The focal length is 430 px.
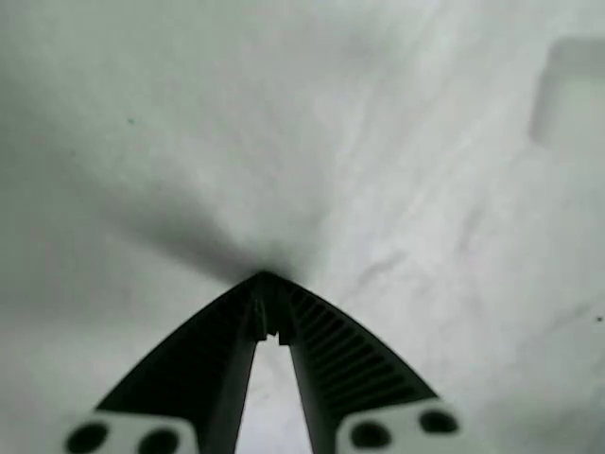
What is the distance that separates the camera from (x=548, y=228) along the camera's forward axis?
0.479 feet

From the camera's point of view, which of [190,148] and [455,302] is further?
[455,302]

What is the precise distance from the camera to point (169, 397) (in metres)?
0.08

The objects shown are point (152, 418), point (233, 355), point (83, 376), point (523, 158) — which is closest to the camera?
point (152, 418)

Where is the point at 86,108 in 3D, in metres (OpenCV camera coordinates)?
(-0.057, -0.031, 0.113)

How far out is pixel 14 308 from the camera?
14.9cm

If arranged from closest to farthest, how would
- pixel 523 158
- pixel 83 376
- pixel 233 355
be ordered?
pixel 233 355
pixel 523 158
pixel 83 376

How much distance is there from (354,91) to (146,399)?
0.09 meters

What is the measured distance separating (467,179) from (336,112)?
4.7cm

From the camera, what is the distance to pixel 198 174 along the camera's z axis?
0.416 ft

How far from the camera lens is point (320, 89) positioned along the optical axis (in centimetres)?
11.4

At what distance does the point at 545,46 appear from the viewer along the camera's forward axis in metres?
0.11

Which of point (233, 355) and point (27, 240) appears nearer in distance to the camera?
point (233, 355)

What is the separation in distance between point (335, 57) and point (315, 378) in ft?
0.26

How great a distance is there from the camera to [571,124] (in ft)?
0.40

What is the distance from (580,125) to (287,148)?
3.32 inches

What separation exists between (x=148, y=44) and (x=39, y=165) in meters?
0.05

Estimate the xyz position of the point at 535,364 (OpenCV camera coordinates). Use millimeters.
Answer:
(104, 61, 192)

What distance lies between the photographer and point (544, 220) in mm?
144

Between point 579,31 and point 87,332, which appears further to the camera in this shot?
point 87,332

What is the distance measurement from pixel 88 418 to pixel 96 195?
2.94 inches

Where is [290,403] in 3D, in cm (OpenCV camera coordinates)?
(-0.5, 7.9, 19.2)

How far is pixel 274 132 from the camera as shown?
4.74 inches
